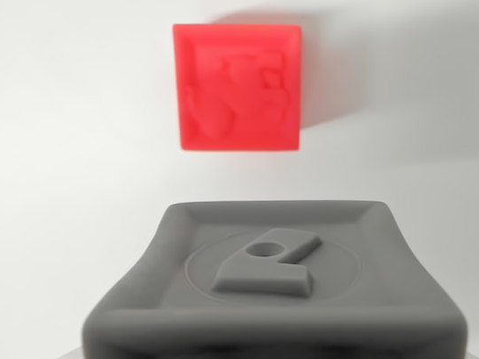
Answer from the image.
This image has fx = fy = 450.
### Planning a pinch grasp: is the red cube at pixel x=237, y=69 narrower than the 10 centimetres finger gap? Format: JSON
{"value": true}

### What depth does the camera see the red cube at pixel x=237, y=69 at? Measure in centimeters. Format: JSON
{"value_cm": 19.5}

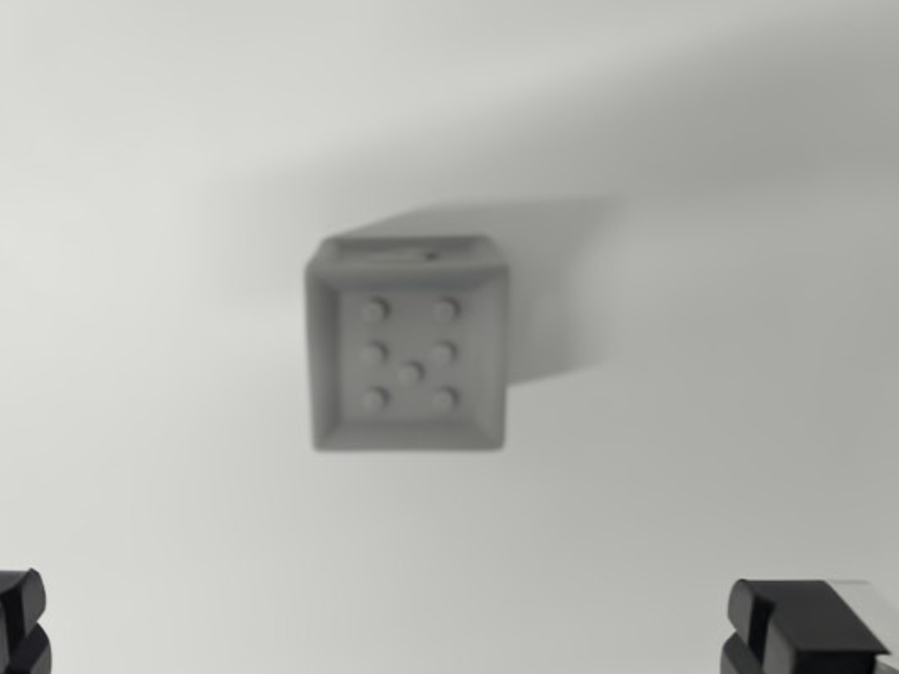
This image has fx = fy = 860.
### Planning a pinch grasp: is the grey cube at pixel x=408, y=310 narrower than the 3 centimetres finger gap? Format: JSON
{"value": false}

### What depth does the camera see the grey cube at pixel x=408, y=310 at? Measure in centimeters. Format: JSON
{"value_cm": 23.1}

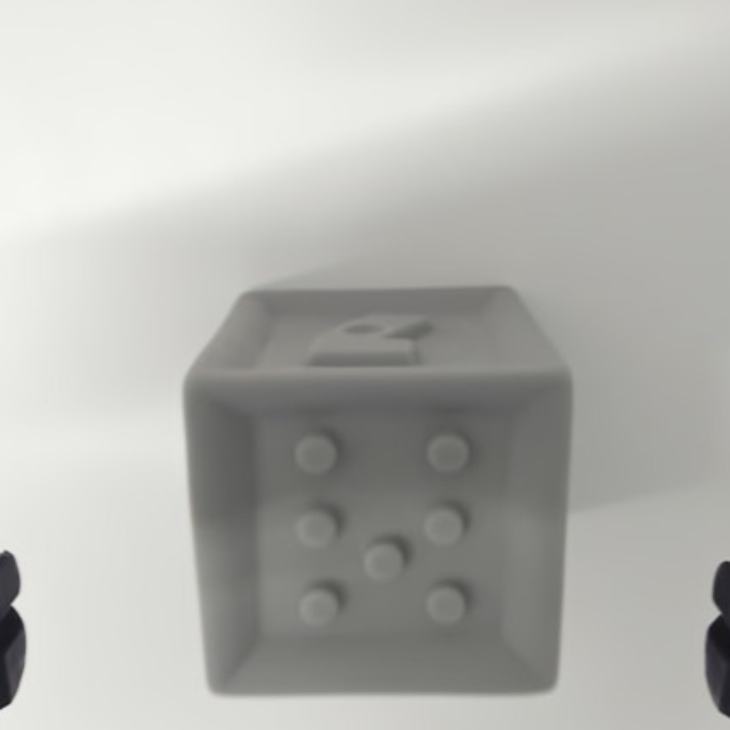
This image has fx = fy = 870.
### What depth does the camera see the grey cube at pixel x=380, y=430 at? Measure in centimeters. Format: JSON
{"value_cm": 12.4}

